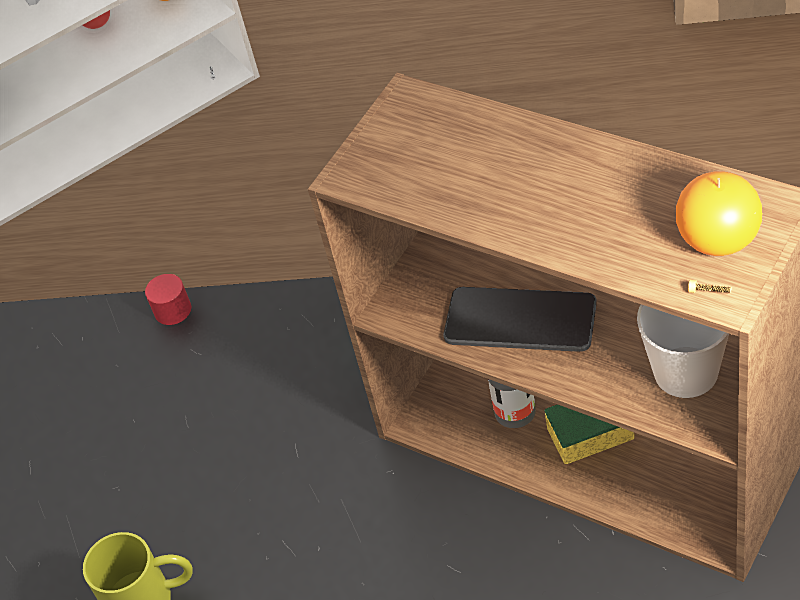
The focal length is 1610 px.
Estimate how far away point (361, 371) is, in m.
1.82
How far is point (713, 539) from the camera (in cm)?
175.9
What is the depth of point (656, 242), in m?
1.48
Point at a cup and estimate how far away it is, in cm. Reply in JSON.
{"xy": [681, 366], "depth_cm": 156.8}
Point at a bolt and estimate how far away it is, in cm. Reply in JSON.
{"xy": [703, 287], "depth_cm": 142.9}
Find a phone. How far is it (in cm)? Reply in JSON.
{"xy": [520, 319], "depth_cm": 171.0}
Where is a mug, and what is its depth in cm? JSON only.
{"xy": [126, 565], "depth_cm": 183.8}
